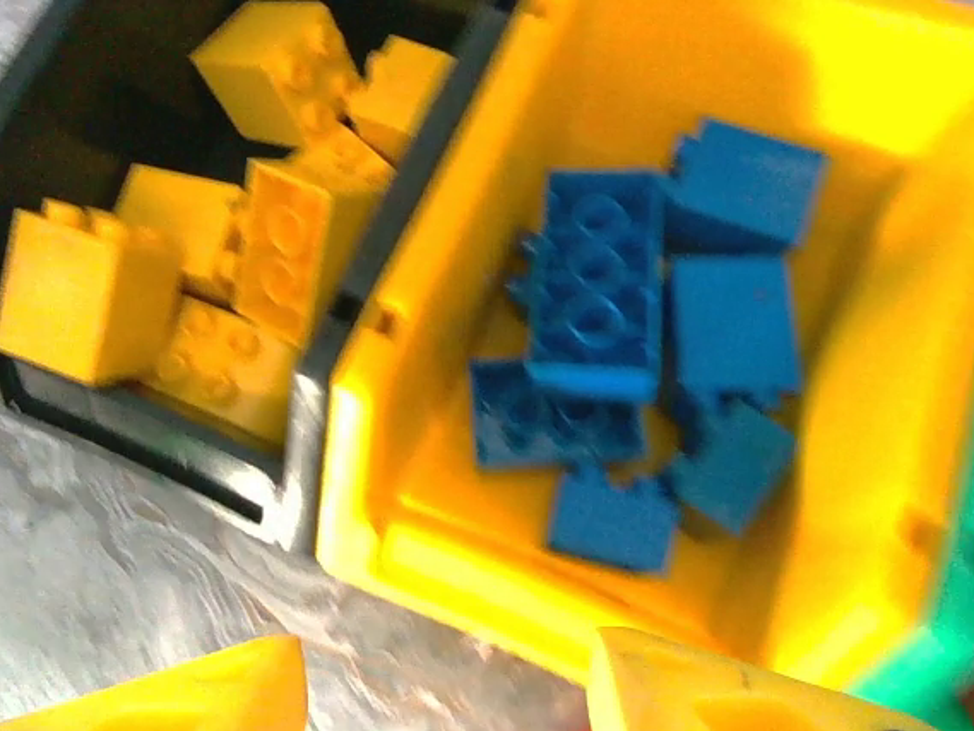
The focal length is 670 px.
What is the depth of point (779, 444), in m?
0.174
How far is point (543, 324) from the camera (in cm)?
17.9
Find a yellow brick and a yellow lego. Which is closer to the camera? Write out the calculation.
Yellow brick: at (406, 72), depth ≈ 21.3 cm
Yellow lego: at (89, 283), depth ≈ 17.5 cm
Comparison: 17.5 < 21.3
Closer to the camera: yellow lego
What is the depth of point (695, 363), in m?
0.182
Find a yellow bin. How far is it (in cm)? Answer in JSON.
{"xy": [596, 84], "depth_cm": 20.3}
